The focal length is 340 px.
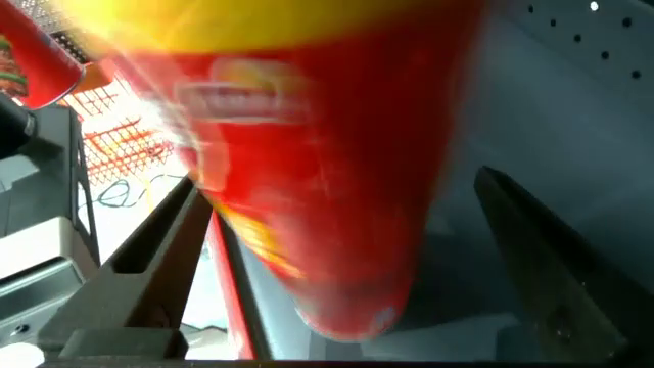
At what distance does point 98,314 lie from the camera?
0.07m

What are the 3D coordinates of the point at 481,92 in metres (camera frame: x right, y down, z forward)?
(0.133, -0.076, 0.288)

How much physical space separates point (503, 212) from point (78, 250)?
0.40 m

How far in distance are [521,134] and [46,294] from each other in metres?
0.45

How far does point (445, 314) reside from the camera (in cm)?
18.5

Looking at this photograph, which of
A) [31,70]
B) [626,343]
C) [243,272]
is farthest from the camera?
[31,70]

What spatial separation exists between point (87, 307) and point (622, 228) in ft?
0.87

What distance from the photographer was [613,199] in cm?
21.3

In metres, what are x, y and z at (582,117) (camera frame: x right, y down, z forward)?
(0.195, -0.048, 0.255)

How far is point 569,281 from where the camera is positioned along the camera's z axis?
0.07 meters

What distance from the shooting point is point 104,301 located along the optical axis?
0.07 m

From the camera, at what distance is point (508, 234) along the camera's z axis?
99mm

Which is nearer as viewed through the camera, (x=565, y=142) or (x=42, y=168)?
(x=565, y=142)

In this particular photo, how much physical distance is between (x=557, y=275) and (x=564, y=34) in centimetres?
27.2

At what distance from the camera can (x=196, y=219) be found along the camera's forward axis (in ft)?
0.33

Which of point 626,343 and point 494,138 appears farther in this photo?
point 494,138

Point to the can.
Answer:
(337, 204)

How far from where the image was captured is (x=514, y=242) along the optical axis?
0.10 metres
